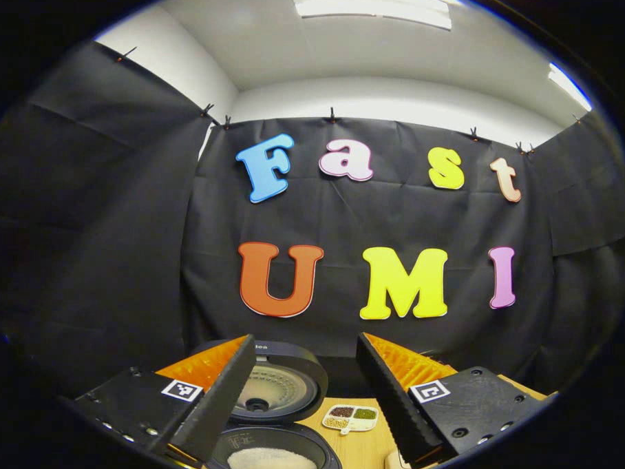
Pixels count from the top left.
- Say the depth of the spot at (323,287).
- about 72.5 cm
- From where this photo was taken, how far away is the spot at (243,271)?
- about 75.8 cm
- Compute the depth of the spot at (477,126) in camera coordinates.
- about 97.6 cm
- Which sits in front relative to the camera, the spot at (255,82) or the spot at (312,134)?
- the spot at (312,134)
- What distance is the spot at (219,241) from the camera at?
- about 80.0 cm
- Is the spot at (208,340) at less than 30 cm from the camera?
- no
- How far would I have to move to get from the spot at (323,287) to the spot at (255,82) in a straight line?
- about 198.6 cm
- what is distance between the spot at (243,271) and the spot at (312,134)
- about 76.4 cm
